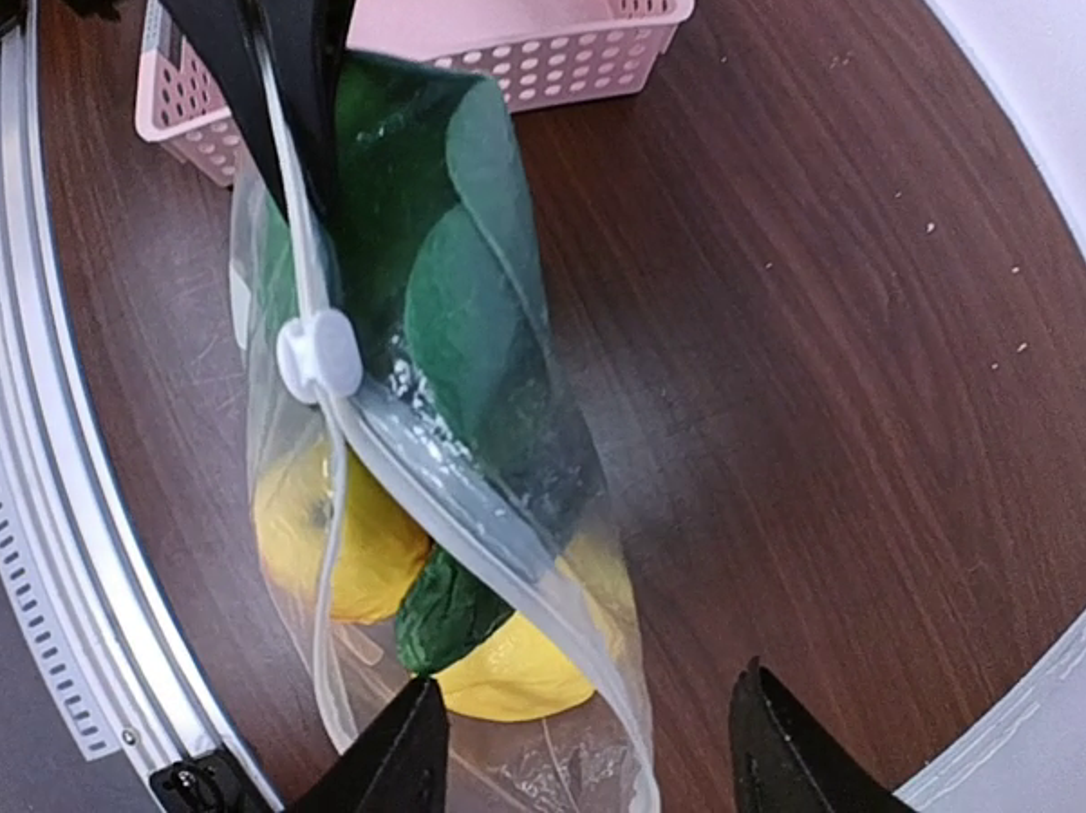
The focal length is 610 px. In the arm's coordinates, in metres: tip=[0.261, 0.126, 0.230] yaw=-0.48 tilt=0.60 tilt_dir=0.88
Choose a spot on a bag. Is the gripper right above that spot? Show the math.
Bag: pixel (430, 504)
Spot straight below the gripper: (578, 681)
Error right in the image ~ -0.025 m
Error up in the image ~ 0.034 m
Image right, in the arm's axes = (cos(yaw), sin(yaw)) = (cos(-0.48), sin(-0.48)) = (0.887, -0.462)
Image up, in the arm's axes = (-sin(yaw), cos(yaw)) = (0.462, 0.887)
Move = error right * image right + error up * image up = -0.025 * (0.887, -0.462) + 0.034 * (0.462, 0.887) = (-0.006, 0.042) m
Target = tip + move = (0.261, 0.126) + (-0.006, 0.042) = (0.255, 0.168) m
Distance to move = sqrt((-0.006)**2 + 0.042**2) = 0.042 m
Lined up (within 0.02 m)? 0.042 >= 0.02, so no
